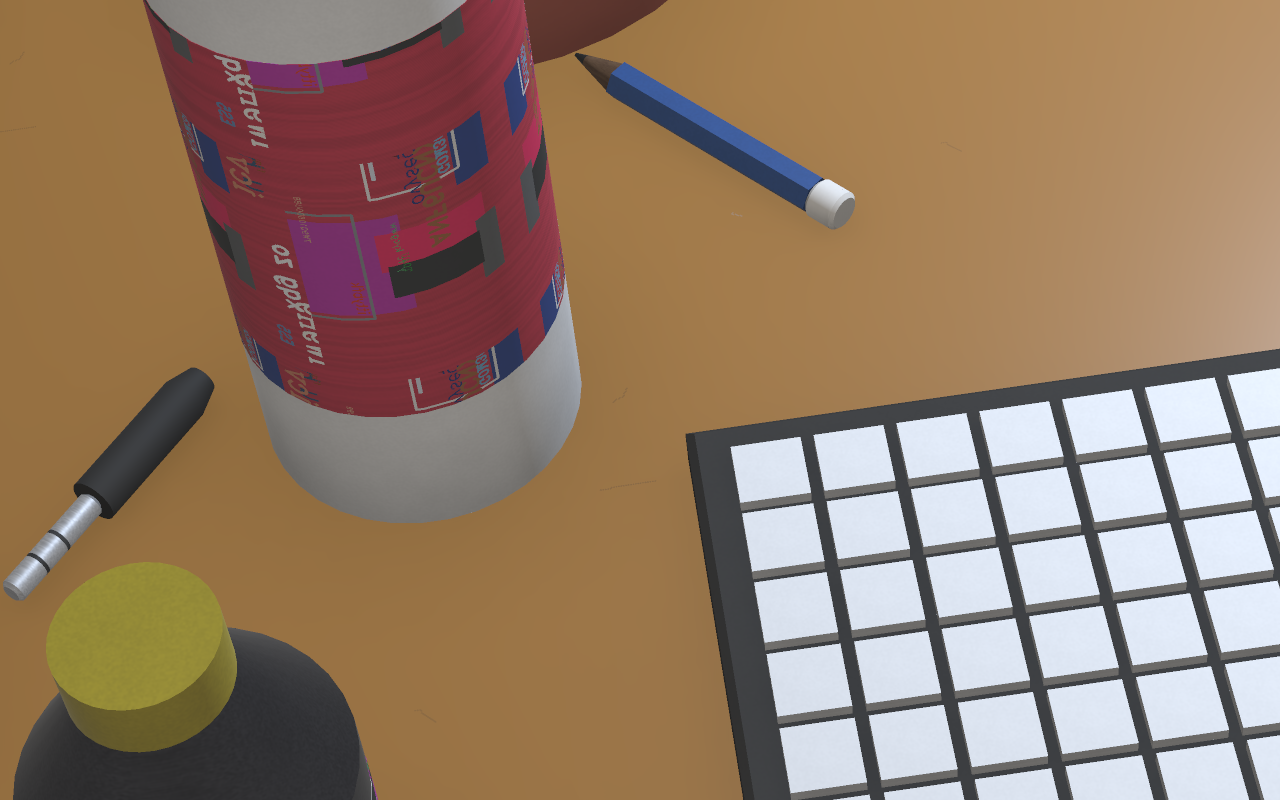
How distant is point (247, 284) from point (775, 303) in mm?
143

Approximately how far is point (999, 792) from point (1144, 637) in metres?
0.050

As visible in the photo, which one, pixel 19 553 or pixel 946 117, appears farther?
pixel 946 117

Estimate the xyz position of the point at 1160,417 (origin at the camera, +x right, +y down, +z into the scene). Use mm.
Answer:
(117, 4, 673)

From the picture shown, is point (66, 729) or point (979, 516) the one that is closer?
point (66, 729)

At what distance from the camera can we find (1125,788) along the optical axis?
614mm

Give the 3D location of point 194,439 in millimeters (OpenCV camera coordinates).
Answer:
(-106, 9, 713)

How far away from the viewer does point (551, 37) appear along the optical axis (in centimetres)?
77.7

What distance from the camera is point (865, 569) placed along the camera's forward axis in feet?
2.143

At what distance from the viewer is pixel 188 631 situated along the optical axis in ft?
1.646

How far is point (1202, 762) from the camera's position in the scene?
0.616m

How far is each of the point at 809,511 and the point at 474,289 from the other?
9.1cm

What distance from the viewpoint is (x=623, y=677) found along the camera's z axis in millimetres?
661

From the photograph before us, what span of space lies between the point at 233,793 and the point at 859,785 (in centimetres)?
15.8

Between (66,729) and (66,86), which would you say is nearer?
(66,729)

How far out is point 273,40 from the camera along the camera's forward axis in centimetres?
57.1

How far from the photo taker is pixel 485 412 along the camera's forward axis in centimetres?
66.9
